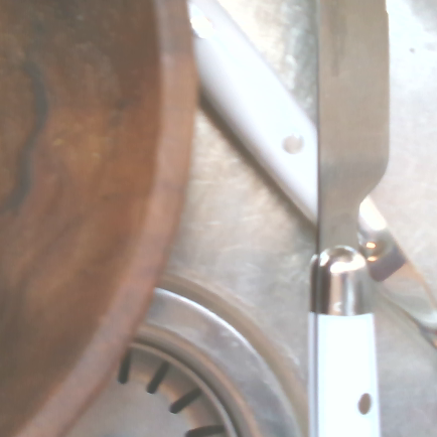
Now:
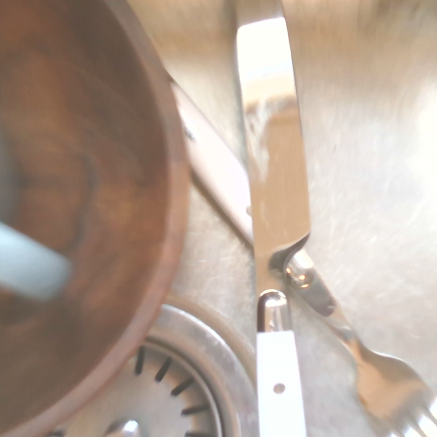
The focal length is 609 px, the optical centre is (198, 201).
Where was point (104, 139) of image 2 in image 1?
[55, 35]
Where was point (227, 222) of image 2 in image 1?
[250, 163]
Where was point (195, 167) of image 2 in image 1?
[204, 79]
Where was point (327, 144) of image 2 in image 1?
[401, 42]
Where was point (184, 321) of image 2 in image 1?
[190, 313]
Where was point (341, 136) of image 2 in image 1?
[423, 29]
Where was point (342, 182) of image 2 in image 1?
[425, 100]
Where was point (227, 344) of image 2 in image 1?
[251, 346]
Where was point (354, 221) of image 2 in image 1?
out of view
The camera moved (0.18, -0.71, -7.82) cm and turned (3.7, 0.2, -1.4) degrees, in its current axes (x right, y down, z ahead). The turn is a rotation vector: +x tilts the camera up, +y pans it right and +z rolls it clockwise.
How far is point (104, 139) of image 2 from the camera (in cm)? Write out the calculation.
In image 1: (55, 35)
Lens distortion: small
With the camera's turn undone = (55, 35) rotated by (-3.7, -0.2, 1.4) degrees = (59, 73)
Parallax in y = 73 - 139 = -66 px
Pixels from centre = 73 - 201 = -128 px
Depth = (focal length · move down - pixels from centre · move ahead) / parallax = (609 · (-0.71) - (-128) · (-7.82)) / (-66) = (-432.39 - 1000.96) / (-66) = -1433.35 / (-66) = 21.7 cm
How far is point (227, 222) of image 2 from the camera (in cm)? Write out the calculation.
In image 1: (250, 163)
Lens distortion: small
With the camera's turn undone = (250, 163) rotated by (-3.7, -0.2, 1.4) degrees = (248, 204)
Parallax in x = 248 - 227 = 21 px
Pixels from centre = 248 - 198 = 50 px
Depth = (focal length · move right - pixels from centre · move ahead) / parallax = (609 · 0.18 - 50 · (-7.82)) / 21 = (109.62 - (-391)) / 21 = 500.62 / 21 = 23.8 cm
